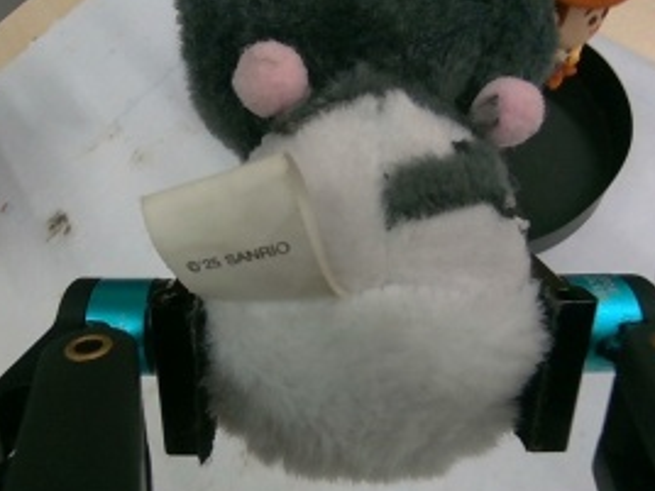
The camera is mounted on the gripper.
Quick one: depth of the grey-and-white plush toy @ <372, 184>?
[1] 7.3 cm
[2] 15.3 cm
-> 1
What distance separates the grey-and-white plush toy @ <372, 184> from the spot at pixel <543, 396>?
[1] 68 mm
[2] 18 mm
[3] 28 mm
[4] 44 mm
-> 4
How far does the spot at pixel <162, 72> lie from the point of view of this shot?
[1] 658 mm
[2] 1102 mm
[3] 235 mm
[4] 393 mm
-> 4
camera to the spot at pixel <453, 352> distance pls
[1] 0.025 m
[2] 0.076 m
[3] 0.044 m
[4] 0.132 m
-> 2
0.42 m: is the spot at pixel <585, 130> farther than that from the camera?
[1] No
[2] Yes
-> 1
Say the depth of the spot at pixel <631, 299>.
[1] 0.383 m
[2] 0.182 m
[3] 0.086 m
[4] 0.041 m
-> 3
